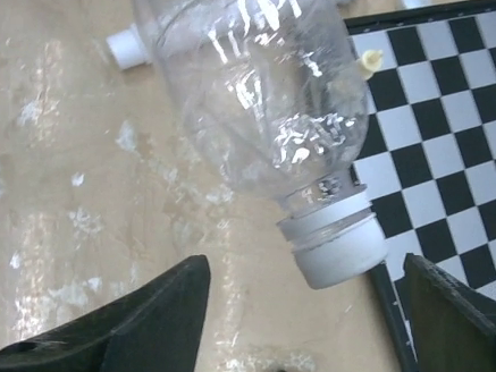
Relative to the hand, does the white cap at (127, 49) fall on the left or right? left
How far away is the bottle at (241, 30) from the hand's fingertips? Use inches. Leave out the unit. 3.0
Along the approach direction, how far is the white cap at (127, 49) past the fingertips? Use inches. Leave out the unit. 8.5
